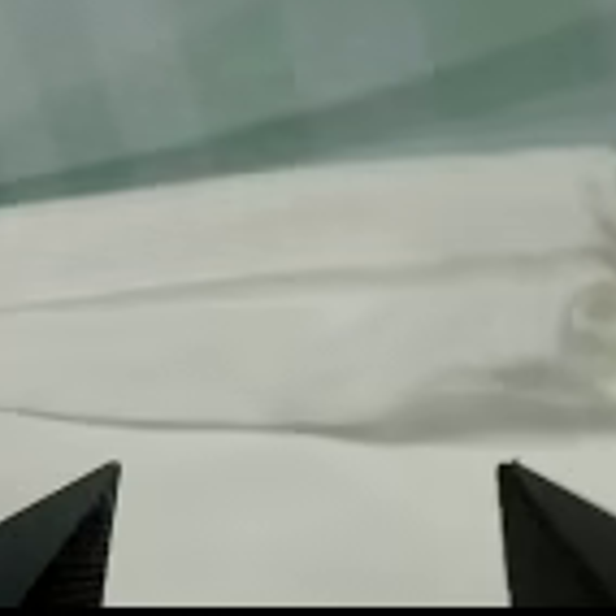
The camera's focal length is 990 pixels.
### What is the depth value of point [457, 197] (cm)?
22.0 centimeters

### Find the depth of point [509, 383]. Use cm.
22.6 centimeters

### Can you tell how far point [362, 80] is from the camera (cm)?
23.0 centimeters

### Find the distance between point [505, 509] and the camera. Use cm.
19.2 centimeters

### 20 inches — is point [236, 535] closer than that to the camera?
Yep

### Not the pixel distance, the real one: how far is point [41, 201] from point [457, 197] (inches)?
7.3 inches

